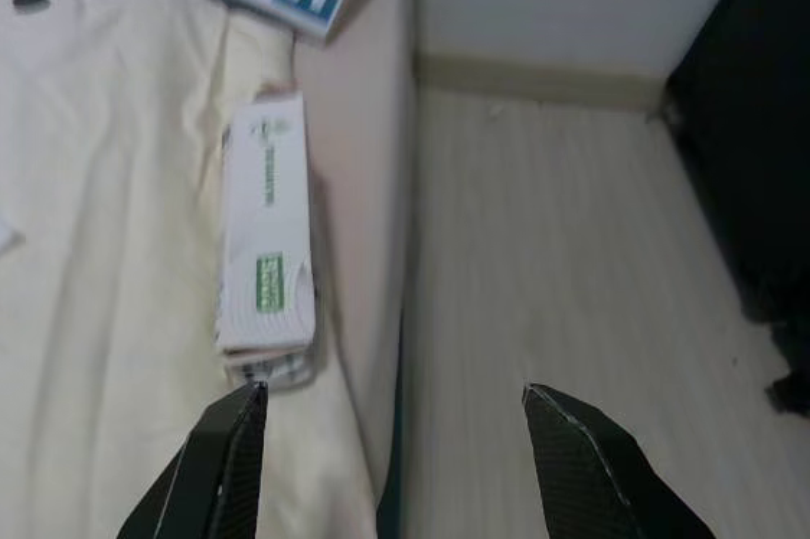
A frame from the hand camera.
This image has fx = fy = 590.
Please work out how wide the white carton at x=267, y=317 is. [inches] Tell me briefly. Just about 1.2 inches.
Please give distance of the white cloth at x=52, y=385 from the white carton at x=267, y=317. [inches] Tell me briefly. approx 2.7 inches
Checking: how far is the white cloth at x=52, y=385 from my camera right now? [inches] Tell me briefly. Close to 6.9 inches.
